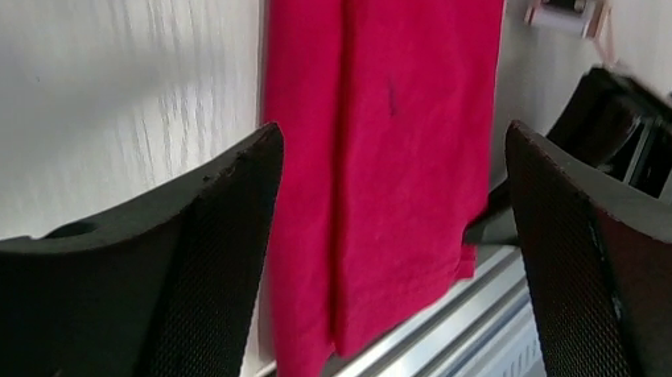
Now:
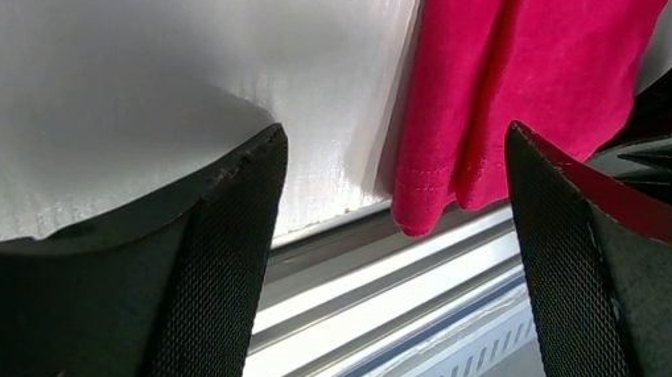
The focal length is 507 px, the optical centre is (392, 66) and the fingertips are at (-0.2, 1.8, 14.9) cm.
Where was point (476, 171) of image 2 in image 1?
[345, 320]
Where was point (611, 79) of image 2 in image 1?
[456, 197]
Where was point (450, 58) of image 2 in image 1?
[295, 240]
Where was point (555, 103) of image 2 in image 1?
[411, 233]
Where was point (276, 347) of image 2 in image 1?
out of view
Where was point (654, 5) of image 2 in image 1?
[481, 127]
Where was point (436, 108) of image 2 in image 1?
[291, 284]
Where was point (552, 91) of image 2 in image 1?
[407, 225]
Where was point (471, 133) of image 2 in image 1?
[336, 289]
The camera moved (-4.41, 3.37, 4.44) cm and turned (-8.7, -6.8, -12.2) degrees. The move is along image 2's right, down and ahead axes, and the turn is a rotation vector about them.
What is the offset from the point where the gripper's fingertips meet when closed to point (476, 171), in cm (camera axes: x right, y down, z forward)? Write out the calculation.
In image 1: (345, 320)
Lens distortion: small
Corrected for the turn = (345, 320) rotated by (8.7, 6.8, 12.2) degrees = (365, 220)
Parallax in x = 365 - 476 = -111 px
Pixels from centre = 365 - 392 = -27 px
Depth = (focal length * move right - pixels from centre * move ahead) / parallax = (507 * (-4.41) - (-27) * 4.44) / (-111) = (-2235.87 - (-119.88)) / (-111) = -2115.99 / (-111) = 19.1 cm
Right of the camera = (x - centre x) * depth / focal length = (476 - 392) * 19.1 / 507 = 3.2 cm
Down from the camera = (y - centre y) * depth / focal length = (171 - 66) * 19.1 / 507 = 4.0 cm
Offset = (right, down, depth) - fingertips = (3.2, 4.0, 19.1) - (-0.2, 1.8, 14.9) = (3.4, 2.2, 4.2) cm
Would closing now pinch that exact spot? no
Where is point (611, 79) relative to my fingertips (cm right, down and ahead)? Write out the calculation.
In image 1: (456, 197)
Lens distortion: small
Corrected for the turn = (456, 197) rotated by (8.7, 6.8, 12.2) degrees = (494, 136)
Parallax in x = 494 - 611 = -117 px
Pixels from centre = 494 - 392 = 102 px
Depth = (focal length * move right - pixels from centre * move ahead) / parallax = (507 * (-4.41) - 102 * 4.44) / (-117) = (-2235.87 - 452.88) / (-117) = -2688.75 / (-117) = 23.0 cm
Right of the camera: about 10.1 cm
Down from the camera: about 0.6 cm
Offset = (right, down, depth) - fingertips = (10.1, 0.6, 23.0) - (-0.2, 1.8, 14.9) = (10.3, -1.2, 8.1) cm
Would closing now pinch that exact spot? no
